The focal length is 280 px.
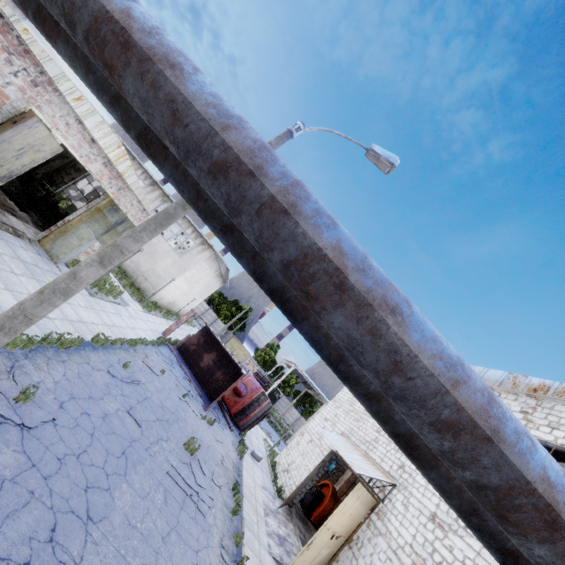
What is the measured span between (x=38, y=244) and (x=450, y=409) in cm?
1719

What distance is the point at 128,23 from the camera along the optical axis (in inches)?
76.9

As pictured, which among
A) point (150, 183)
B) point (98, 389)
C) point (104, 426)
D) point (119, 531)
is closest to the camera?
point (119, 531)

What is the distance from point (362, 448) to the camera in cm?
1540

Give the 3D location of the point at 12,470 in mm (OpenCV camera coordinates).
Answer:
(-4617, 3226, 4836)

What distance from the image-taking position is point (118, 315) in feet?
53.0

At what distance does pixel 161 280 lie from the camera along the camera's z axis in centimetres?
2664

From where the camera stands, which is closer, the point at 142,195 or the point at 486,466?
the point at 486,466

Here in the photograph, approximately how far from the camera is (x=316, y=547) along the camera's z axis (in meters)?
10.0

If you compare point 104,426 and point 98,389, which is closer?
point 104,426

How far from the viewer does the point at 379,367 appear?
1.84m

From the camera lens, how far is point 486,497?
1.80 m

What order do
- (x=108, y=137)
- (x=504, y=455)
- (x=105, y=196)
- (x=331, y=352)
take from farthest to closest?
(x=105, y=196), (x=108, y=137), (x=331, y=352), (x=504, y=455)

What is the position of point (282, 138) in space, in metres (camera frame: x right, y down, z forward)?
(-0.01, -3.62, 7.09)

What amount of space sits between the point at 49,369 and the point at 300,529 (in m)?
14.7

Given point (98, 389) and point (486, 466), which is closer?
point (486, 466)

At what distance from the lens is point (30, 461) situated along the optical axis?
5.24 metres

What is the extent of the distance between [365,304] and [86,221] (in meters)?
15.9

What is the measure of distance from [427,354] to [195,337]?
73.4 ft

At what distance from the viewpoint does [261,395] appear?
22469 millimetres

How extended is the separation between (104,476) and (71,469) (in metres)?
0.92

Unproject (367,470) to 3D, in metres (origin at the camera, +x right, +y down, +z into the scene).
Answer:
(3.69, 8.12, 12.23)

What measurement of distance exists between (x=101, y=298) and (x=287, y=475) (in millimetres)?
16119
